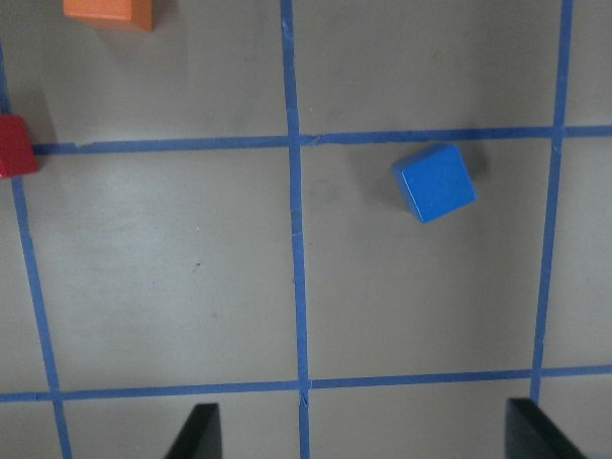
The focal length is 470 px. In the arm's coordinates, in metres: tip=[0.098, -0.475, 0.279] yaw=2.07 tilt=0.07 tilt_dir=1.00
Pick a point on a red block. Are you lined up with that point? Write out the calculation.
Red block: pixel (16, 155)
Spot straight below the gripper: (327, 251)
Gap right in the picture ≈ -0.254 m
Gap up in the picture ≈ 0.095 m
Picture right, in the arm's axes = (cos(yaw), sin(yaw)) = (cos(2.07), sin(2.07)) = (-0.479, 0.878)
Picture up, in the arm's axes = (-sin(yaw), cos(yaw)) = (-0.878, -0.479)
Move = gap right × picture right + gap up × picture up = -0.254 × (-0.479, 0.878) + 0.095 × (-0.878, -0.479) = (0.038, -0.269) m
Goal = tip + move = (0.098, -0.475) + (0.038, -0.269) = (0.136, -0.744) m
Length of the move = √(0.038² + (-0.269)²) = 0.272 m
Lined up (within 0.02 m)? 0.272 ≥ 0.02, so no
